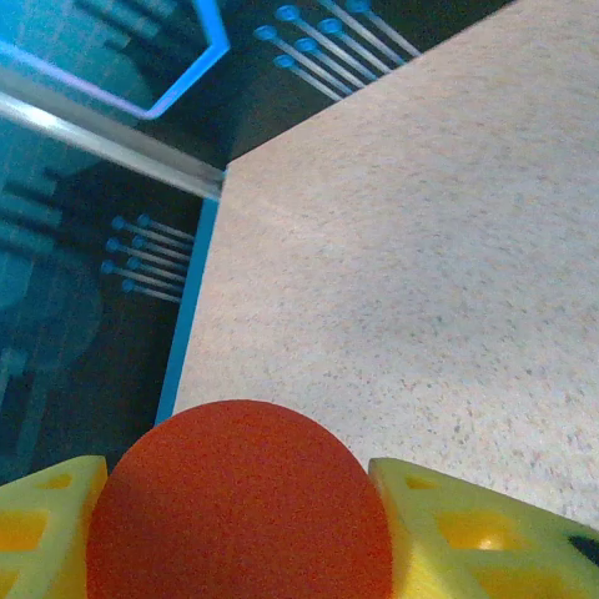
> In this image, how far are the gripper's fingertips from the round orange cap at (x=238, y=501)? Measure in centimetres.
About 1.4 cm.
